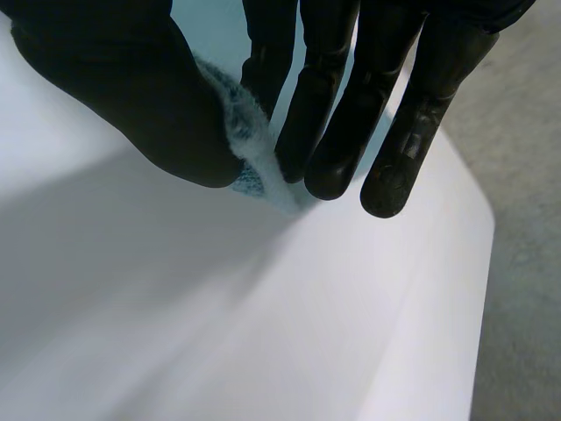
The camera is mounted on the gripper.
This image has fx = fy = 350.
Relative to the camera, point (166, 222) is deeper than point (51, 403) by 5.8 cm.
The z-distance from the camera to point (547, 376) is 72.5 cm.
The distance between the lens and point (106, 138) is 18.8 cm.
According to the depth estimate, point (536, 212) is 59.3 cm from the camera.
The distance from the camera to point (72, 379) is 13.9 cm.
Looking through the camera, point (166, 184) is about 20.0 cm away.
